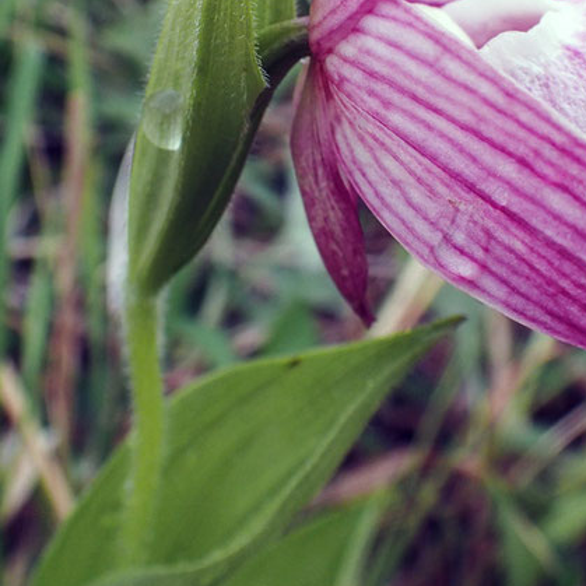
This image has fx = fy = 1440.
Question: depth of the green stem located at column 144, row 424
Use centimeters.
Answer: 17 centimeters

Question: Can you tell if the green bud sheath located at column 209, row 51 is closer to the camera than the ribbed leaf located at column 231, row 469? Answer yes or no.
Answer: Yes

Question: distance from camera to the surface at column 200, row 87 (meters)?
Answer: 0.15 meters

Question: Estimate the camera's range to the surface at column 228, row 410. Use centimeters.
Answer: 18 centimeters

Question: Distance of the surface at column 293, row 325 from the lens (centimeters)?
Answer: 23 centimeters

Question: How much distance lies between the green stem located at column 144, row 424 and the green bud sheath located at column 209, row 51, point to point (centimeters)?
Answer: 5 centimeters

